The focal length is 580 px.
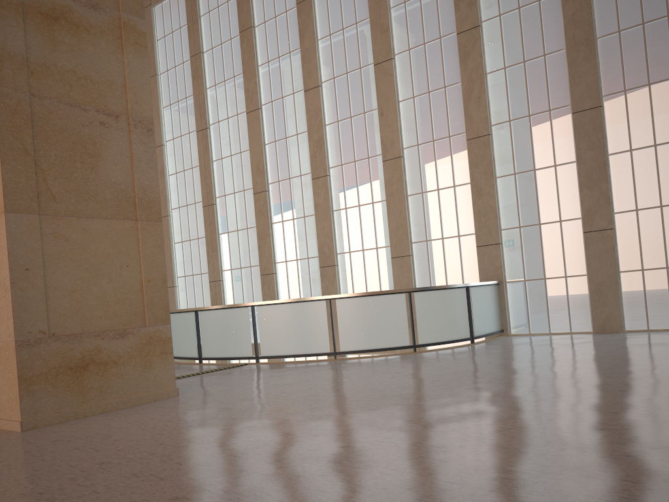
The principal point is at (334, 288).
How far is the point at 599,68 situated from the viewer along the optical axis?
1652 centimetres

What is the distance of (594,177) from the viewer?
1660cm

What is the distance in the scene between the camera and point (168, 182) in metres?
28.5

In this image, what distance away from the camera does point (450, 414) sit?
25.2ft

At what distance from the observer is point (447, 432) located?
22.2 ft

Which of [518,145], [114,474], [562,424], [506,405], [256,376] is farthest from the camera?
[518,145]

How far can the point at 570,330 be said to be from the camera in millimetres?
17326

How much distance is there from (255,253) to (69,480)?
760 inches

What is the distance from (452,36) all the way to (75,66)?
12999mm

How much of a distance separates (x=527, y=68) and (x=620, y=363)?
1074cm

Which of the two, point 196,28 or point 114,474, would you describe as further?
point 196,28

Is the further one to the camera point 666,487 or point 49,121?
point 49,121

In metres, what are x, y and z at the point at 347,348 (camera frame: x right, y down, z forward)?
(0.35, 1.63, 15.77)

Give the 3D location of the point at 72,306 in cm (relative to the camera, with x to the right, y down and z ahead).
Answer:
(-458, 30, 1008)

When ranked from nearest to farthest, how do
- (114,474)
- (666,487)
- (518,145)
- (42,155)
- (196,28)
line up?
(666,487) → (114,474) → (42,155) → (518,145) → (196,28)

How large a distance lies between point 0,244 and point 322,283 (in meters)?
14.2

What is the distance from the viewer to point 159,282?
37.8 feet

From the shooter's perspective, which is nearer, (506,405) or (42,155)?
(506,405)

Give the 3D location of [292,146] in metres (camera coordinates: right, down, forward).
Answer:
(-1.72, -5.80, 23.60)

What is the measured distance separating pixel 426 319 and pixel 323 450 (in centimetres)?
993

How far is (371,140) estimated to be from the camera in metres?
21.3

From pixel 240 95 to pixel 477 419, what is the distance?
70.5 feet

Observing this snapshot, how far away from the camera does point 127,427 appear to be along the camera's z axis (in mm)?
8772
